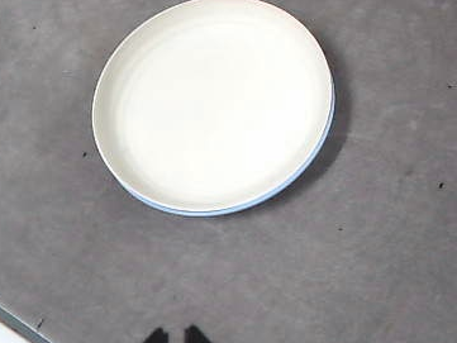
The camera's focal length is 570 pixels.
Query: More than 5 inches wide: is that true of the white plate? Answer yes or no.
Result: yes
